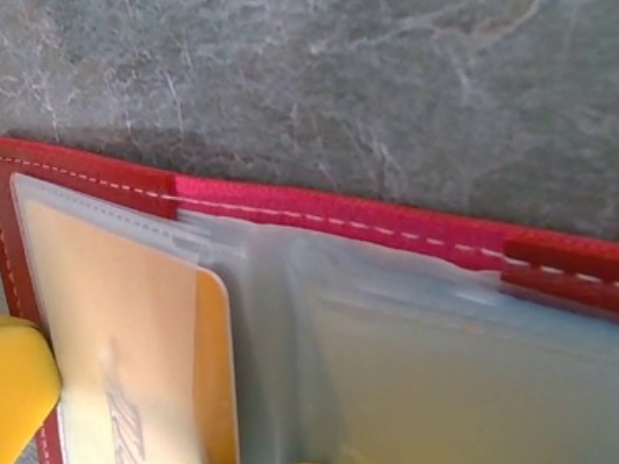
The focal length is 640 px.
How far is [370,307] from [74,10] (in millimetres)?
61

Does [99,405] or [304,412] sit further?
[99,405]

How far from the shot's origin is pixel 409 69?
6.5cm

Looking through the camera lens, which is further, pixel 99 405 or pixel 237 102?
pixel 99 405

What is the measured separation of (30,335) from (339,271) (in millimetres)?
71

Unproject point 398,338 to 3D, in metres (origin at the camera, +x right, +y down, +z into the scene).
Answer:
(0.009, 0.011, 0.069)

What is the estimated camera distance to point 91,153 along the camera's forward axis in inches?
3.84

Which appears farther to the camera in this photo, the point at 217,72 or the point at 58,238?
the point at 58,238

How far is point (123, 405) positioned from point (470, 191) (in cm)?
7.1

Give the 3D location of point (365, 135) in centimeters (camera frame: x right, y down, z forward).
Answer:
(0.6, -1.0, 7.0)

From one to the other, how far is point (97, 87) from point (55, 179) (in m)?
0.02

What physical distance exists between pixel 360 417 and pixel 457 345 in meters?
0.02

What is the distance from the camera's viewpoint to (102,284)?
0.10 metres

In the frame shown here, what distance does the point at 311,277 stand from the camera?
74 millimetres

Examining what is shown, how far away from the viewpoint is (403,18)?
0.06 meters

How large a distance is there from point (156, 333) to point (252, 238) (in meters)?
0.03

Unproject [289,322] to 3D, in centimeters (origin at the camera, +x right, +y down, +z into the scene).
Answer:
(-0.2, 1.1, 7.7)

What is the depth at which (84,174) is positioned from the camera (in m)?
0.10

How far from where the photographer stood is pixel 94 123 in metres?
0.10

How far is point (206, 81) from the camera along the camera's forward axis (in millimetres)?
81

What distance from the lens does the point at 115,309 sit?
9.9 centimetres
